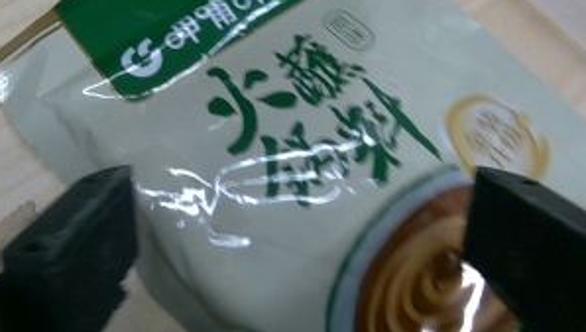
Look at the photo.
**Find the distance between the surface at (380, 228) and the camera.
[A] 108 mm
[B] 58 mm
[C] 201 mm**
[A]

**Report the point-to-point distance between the surface at (349, 162) and the surface at (380, 228). (in mm)**
19 mm

**depth of the surface at (211, 107)
[A] 118 mm
[B] 525 mm
[C] 56 mm
[D] 249 mm**
[A]

